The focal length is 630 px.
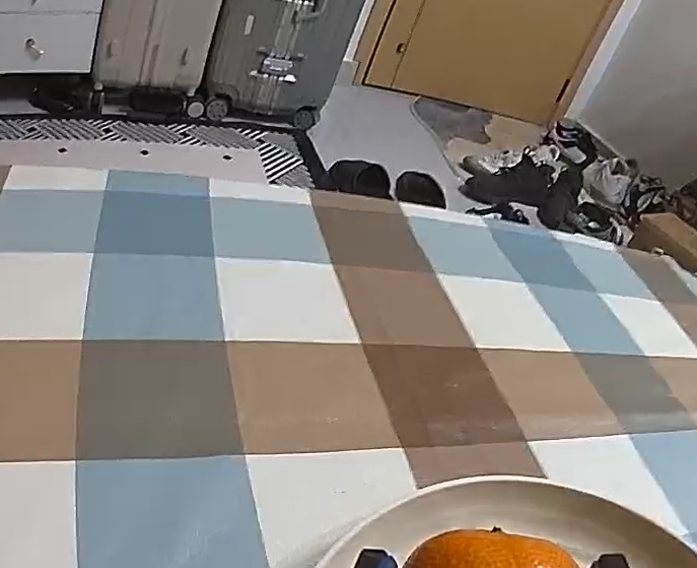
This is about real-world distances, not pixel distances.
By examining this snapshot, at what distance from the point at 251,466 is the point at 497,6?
7.601ft

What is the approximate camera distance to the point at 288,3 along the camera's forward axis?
4.804ft

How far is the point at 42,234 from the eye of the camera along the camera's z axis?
0.302 m

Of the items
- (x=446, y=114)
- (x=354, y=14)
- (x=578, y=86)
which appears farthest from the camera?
(x=578, y=86)

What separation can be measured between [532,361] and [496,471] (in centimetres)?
9.1

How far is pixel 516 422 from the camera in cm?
27.9

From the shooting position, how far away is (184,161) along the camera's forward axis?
138.9 cm

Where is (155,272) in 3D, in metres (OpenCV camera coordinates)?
(-0.096, -0.008, 0.301)

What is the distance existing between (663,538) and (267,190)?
30.3cm

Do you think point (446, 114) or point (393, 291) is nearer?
point (393, 291)

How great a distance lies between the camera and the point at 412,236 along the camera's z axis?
398 mm

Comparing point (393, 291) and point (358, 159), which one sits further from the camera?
point (358, 159)

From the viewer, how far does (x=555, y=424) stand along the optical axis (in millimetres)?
285

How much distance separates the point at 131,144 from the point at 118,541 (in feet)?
4.473

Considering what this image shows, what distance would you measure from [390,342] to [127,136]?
1328 millimetres

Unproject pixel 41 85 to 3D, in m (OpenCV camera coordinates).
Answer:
(-0.832, -0.548, 1.460)

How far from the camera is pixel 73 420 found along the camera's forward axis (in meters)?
0.218

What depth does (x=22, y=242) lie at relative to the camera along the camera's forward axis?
29.3cm

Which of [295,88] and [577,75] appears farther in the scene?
[577,75]

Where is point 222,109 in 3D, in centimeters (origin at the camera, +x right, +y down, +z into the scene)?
(-34.5, -46.6, 159.9)

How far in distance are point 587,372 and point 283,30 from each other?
4.610 ft

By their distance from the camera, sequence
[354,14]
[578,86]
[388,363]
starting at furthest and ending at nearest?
[578,86] > [354,14] > [388,363]

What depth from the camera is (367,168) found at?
1492 mm
